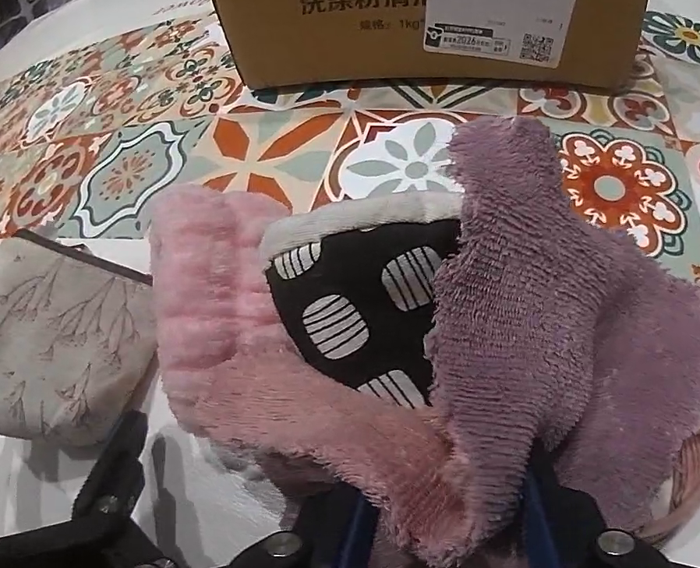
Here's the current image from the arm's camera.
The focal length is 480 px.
d_depth(the spot at pixel (687, 219), the purple towel at (542, 297)): 6.3 cm
distance between the pouch at (51, 351) and the spot at pixel (408, 463): 15.2 cm
d(the spot at pixel (399, 407), the mitt at (362, 297)): 2.8 cm
depth offset the pouch at (51, 351) relative to the mitt at (362, 297): 4.9 cm
measured distance the spot at pixel (130, 264) to the purple towel at (542, 297): 19.6 cm
